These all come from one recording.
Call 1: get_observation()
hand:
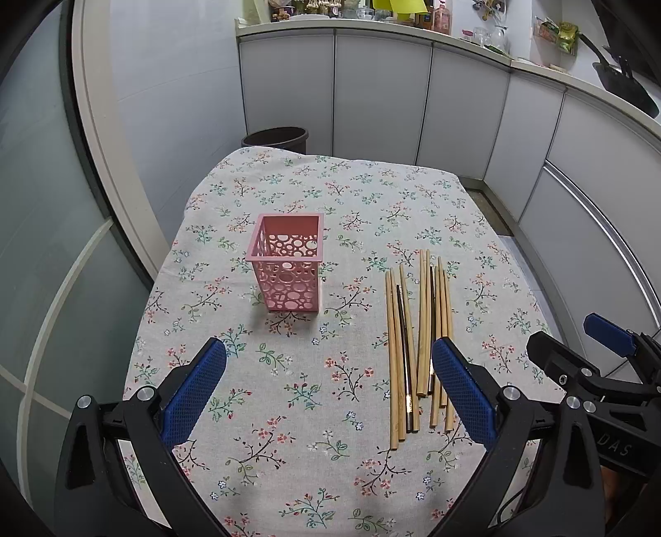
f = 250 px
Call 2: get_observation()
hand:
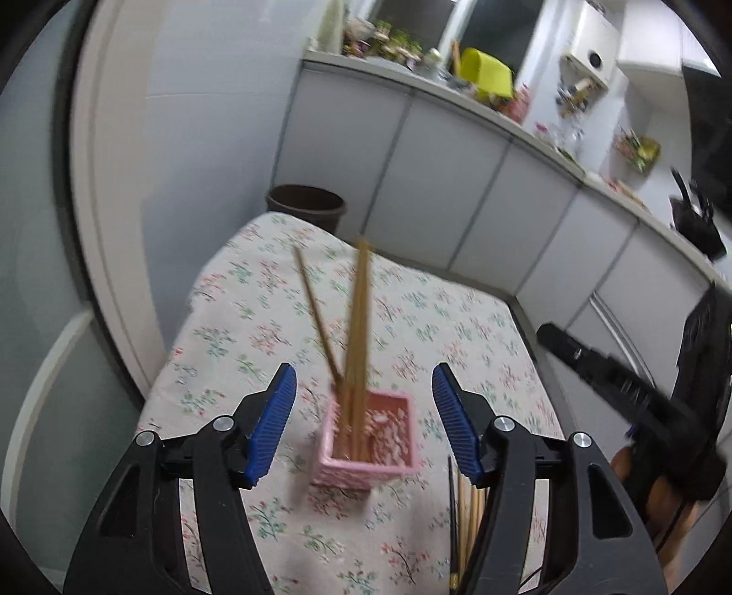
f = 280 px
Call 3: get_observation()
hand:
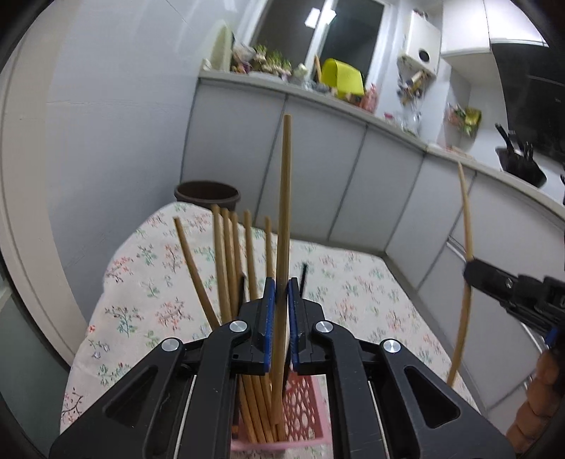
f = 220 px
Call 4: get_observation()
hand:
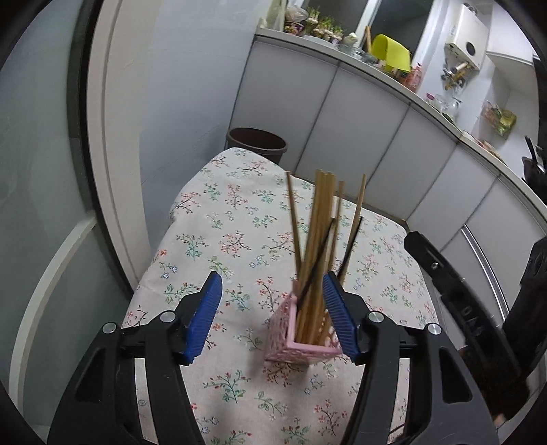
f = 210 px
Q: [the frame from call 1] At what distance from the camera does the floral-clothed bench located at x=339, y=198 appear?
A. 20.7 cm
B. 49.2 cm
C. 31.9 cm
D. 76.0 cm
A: B
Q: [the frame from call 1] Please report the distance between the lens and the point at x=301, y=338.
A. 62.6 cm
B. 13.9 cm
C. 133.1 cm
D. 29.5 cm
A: D
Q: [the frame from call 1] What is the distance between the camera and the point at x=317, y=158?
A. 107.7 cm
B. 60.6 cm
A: B
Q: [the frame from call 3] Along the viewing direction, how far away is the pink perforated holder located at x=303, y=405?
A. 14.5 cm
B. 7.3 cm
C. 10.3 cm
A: A
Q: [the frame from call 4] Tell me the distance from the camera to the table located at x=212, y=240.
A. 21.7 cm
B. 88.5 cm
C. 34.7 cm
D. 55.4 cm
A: C
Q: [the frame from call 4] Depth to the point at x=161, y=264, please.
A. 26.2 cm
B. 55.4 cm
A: A
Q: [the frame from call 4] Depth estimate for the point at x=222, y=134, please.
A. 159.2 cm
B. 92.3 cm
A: B
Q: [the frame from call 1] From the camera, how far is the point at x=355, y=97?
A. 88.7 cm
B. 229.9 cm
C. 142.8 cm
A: A
